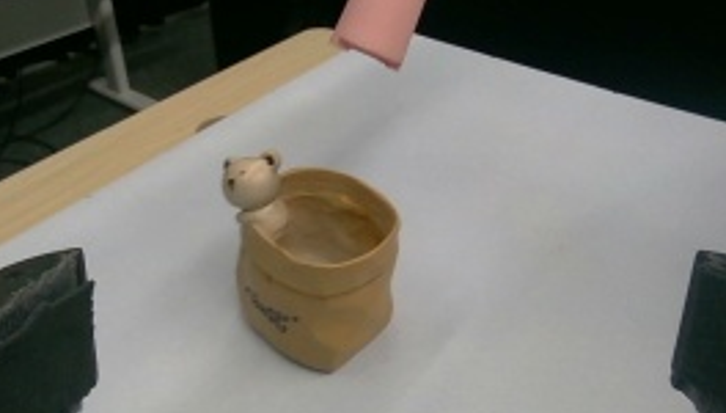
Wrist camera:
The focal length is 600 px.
Distance from camera: which is greater, the point at [430, 295] or the point at [180, 70]?

point at [180, 70]

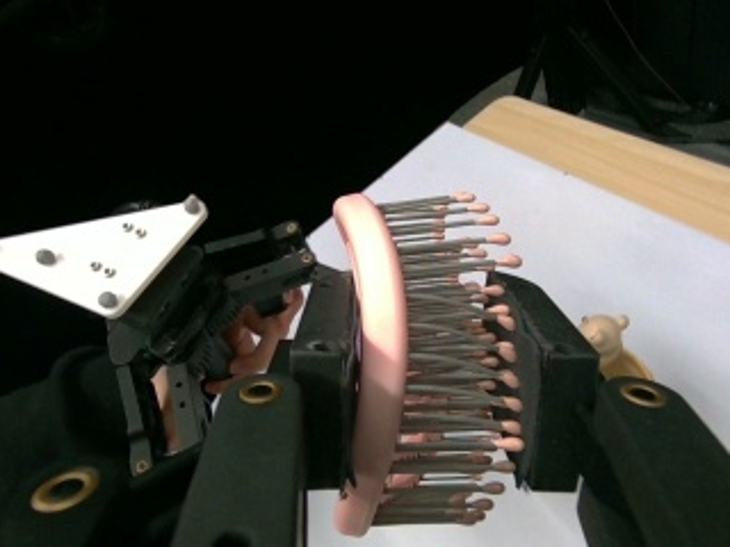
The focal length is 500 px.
Distance from camera: which is greater, the point at [217, 258] or the point at [512, 502]?

point at [512, 502]

